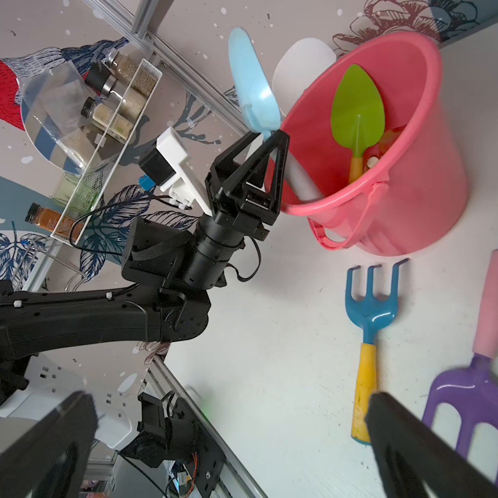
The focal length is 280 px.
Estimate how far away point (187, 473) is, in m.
0.510
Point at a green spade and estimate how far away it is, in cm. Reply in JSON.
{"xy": [359, 108], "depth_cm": 37.9}
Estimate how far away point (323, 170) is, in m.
0.429
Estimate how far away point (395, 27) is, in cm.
51.9
